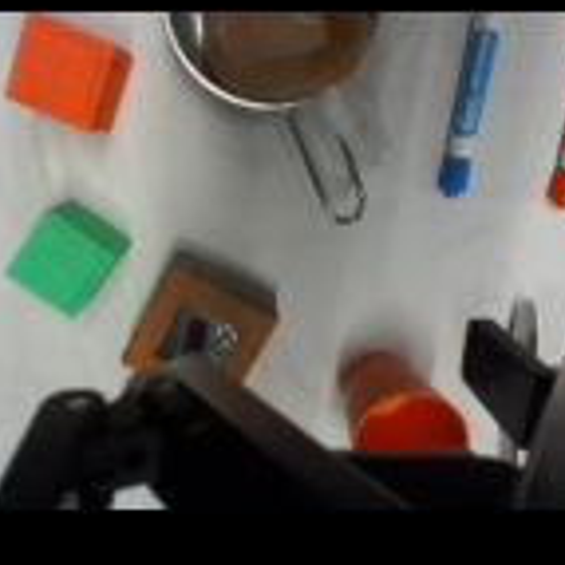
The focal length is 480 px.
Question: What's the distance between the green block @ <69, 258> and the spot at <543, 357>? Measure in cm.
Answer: about 38.6cm

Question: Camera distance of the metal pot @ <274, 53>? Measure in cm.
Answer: about 27.5cm

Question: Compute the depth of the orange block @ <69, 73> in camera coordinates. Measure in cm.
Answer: about 28.2cm

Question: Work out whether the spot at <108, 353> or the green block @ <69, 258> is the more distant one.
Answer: the spot at <108, 353>

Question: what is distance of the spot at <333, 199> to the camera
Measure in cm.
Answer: about 36.8cm

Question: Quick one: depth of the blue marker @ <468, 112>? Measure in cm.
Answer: about 34.6cm

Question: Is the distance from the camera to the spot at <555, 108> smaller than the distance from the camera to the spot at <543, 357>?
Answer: yes

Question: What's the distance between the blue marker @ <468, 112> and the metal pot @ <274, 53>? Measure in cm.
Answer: about 15.3cm

